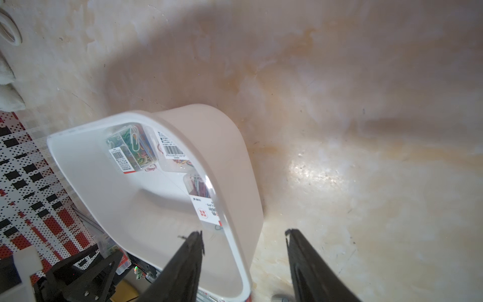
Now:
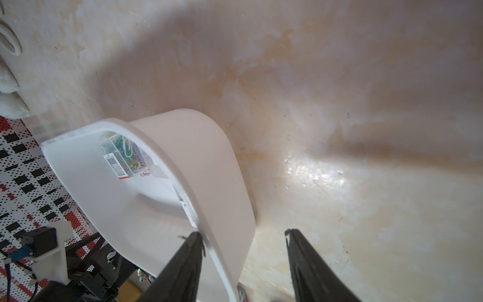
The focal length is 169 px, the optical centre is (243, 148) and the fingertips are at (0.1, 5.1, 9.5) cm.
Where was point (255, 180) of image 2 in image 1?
[266, 174]
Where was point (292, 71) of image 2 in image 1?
[312, 68]
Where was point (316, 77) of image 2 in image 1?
[334, 75]
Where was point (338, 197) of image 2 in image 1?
[349, 189]
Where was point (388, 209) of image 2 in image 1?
[396, 200]
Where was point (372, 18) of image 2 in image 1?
[392, 20]
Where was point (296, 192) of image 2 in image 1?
[307, 186]
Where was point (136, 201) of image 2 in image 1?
[139, 196]
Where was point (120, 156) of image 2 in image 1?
[127, 150]
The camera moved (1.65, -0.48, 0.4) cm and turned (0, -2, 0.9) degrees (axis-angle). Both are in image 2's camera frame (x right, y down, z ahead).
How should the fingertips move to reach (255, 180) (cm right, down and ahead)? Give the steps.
Same point in image 1: (266, 174)
Lens distortion: small
Without the rotation = (266, 174) rotated by (0, 2, -0.9) degrees = (272, 174)
Parallax in x = 272 − 255 = 17 px
Pixels from centre = 272 − 243 = 29 px
Depth = (focal length × move right − pixels from centre × move ahead) ÷ parallax = (169 × 1.65 − 29 × 0.4) ÷ 17 = (278.85 − 11.6) ÷ 17 = 267.25 ÷ 17 = 15.7 cm
Right of the camera ≈ 1.1 cm
Down from the camera ≈ 2.8 cm
Offset = (right, down, depth) − fingertips = (1.1, 2.8, 15.7) − (0.1, 5.1, 9.5) = (1.0, -2.3, 6.2) cm
Would the fingertips close on that exact spot? no
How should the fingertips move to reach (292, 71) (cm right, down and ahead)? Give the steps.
Same point in image 1: (312, 68)
Lens distortion: small
Without the rotation = (312, 68) rotated by (0, 2, -0.9) degrees = (318, 66)
Parallax in x = 318 − 292 = 26 px
Pixels from centre = 318 − 243 = 75 px
Depth = (focal length × move right − pixels from centre × move ahead) ÷ parallax = (169 × 1.65 − 75 × 0.4) ÷ 26 = (278.85 − 30) ÷ 26 = 248.85 ÷ 26 = 9.6 cm
Right of the camera ≈ 2.8 cm
Down from the camera ≈ -4.0 cm
Offset = (right, down, depth) − fingertips = (2.8, -4.0, 9.6) − (0.1, 5.1, 9.5) = (2.7, -9.1, 0.1) cm
Would the fingertips close on that exact spot? no
